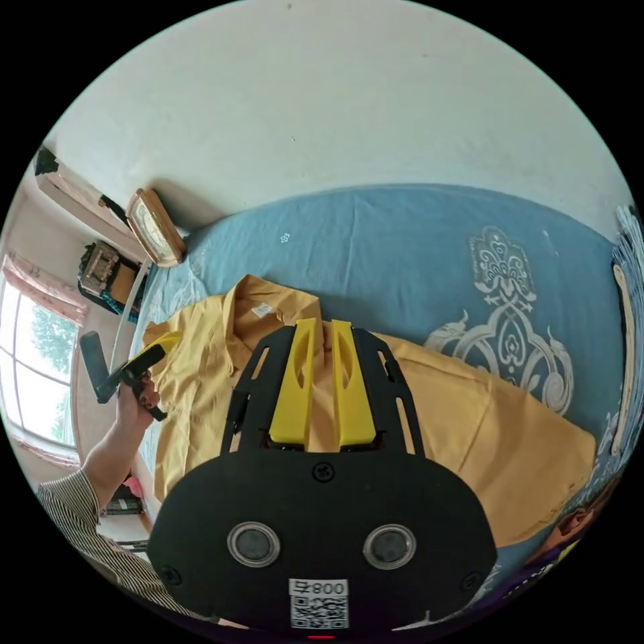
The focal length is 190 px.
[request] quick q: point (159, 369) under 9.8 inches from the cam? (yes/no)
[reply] no
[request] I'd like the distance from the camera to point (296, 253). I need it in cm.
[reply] 38.2
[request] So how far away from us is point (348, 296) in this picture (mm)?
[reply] 307
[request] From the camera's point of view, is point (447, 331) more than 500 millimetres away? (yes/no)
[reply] no
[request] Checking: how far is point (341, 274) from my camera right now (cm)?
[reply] 32.3
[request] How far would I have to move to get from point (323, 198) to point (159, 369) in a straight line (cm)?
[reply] 74.6
